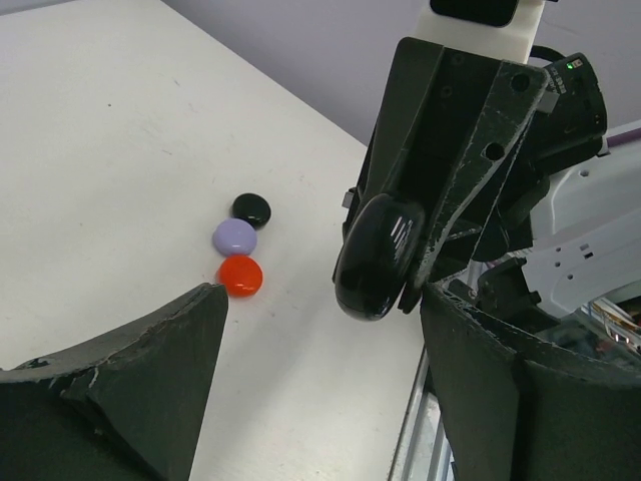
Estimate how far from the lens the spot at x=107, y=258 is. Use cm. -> Close to 39 cm.
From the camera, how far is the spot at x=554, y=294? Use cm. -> About 40 cm.
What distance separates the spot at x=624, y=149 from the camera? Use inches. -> 11 in from the camera.
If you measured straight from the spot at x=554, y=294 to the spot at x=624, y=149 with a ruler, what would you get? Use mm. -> Close to 169 mm.
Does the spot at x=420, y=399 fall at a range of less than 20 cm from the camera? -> no
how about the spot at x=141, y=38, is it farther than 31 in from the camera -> no
